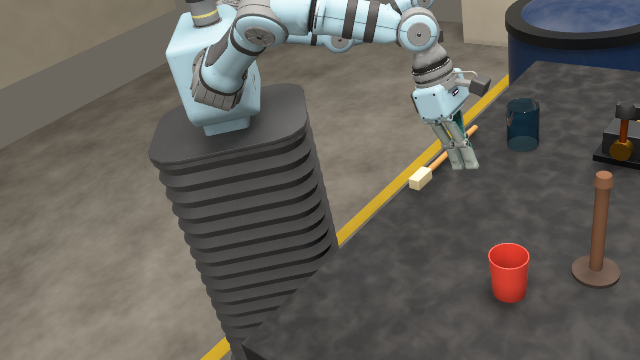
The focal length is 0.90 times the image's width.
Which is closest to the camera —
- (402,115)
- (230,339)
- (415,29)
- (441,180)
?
(415,29)

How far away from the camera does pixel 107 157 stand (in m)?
3.955

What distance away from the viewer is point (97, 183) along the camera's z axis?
12.055ft

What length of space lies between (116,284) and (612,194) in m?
2.294

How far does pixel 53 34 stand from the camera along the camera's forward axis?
592.0 cm

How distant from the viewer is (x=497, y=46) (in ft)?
13.826

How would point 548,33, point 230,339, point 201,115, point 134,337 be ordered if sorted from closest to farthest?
point 201,115 → point 230,339 → point 548,33 → point 134,337

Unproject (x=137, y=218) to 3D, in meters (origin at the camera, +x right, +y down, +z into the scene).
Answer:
(-1.026, 0.216, 3.241)

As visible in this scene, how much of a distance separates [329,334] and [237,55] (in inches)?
20.61

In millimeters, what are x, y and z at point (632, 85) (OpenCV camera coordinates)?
(852, -258, 1571)

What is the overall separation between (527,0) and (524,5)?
0.059 meters

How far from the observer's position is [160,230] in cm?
309.8

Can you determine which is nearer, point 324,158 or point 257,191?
point 257,191

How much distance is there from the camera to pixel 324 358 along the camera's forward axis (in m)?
1.010

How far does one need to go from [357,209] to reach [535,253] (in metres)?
1.804

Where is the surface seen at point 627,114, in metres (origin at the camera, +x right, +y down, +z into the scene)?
(0.640, -0.136, 1.200)

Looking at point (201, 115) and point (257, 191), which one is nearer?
point (201, 115)

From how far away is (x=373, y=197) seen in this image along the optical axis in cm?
296.8

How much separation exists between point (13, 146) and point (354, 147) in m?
2.754

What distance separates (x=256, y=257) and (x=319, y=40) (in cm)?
59.9

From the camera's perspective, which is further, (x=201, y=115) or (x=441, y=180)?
(x=441, y=180)

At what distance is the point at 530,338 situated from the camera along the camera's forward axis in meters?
0.961

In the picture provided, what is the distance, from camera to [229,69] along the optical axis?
102.8 centimetres
